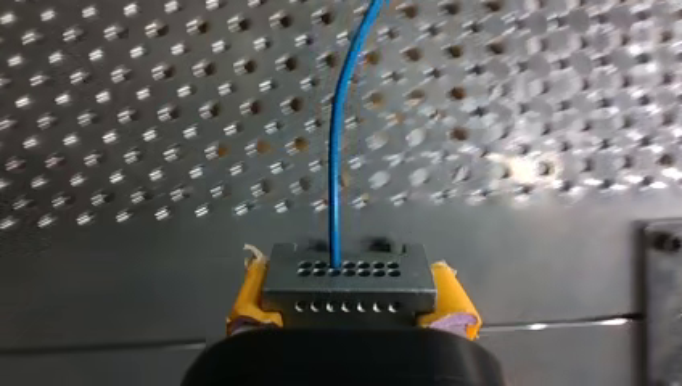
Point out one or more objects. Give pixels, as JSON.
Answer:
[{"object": "dark grey rectangular connector", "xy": [348, 283]}]

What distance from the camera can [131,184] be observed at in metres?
0.242

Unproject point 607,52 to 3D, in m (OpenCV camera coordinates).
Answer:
(0.126, -0.073, 0.231)

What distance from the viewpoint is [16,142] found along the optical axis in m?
0.240

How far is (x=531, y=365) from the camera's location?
25.2 cm

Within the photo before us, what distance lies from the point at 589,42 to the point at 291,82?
0.468 feet

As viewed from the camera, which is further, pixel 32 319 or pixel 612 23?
pixel 32 319

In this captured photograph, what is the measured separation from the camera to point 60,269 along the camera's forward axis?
248 millimetres

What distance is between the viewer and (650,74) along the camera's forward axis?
0.232 metres

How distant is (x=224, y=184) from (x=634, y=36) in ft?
0.687

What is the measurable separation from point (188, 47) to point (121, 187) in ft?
0.251

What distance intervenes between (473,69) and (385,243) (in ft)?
0.310

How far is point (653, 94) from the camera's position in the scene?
0.233 metres

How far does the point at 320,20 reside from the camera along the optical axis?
9.09 inches

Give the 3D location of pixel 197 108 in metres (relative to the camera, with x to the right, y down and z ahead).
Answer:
(-0.071, -0.048, 0.237)

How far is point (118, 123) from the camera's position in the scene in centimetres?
23.8
